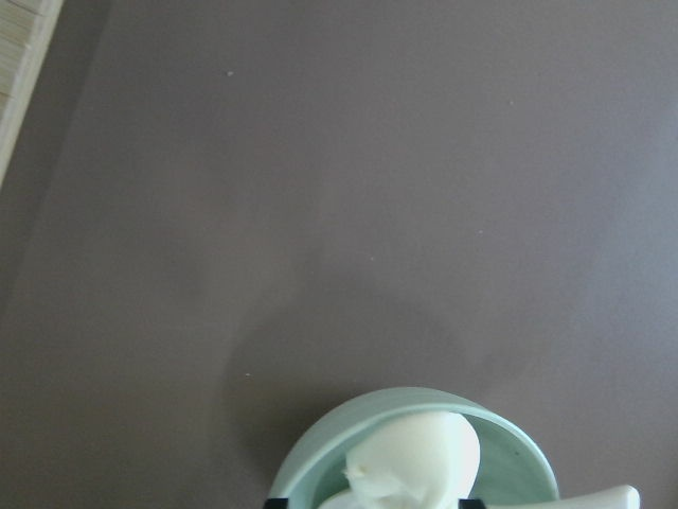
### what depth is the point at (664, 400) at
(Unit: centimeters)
28.5 cm

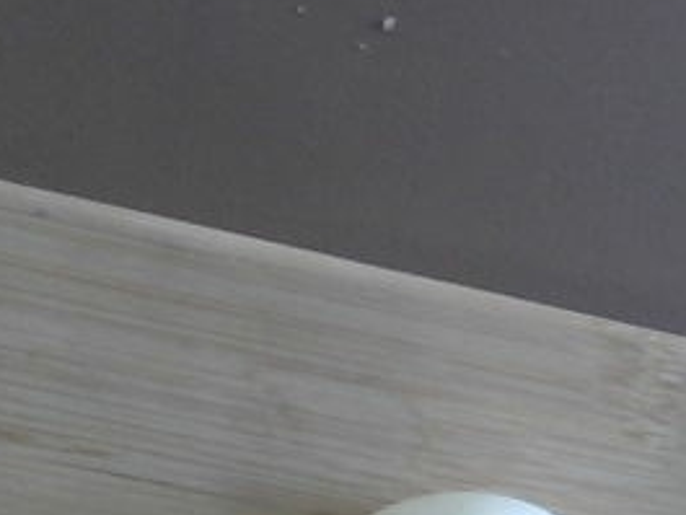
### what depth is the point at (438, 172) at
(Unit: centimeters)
21.6 cm

